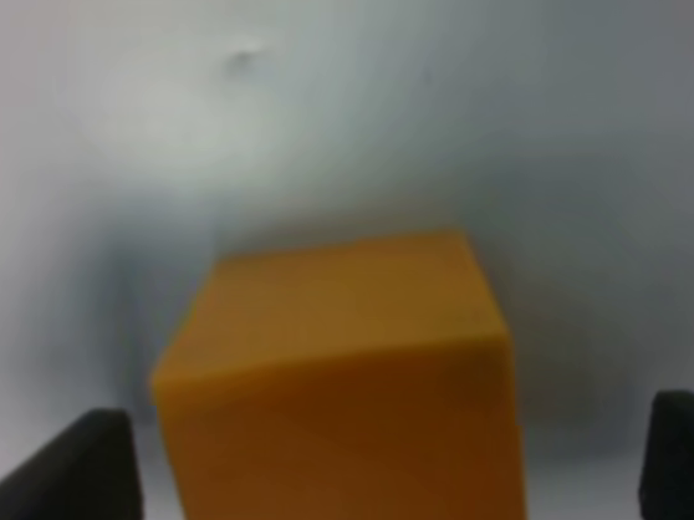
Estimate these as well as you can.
Query: how far away is the loose orange cube @ 345,383 from the camera in this shot
If it isn't there, say NOT_FOUND.
Result: 88 mm
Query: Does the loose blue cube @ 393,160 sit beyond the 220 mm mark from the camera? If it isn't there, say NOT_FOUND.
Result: NOT_FOUND
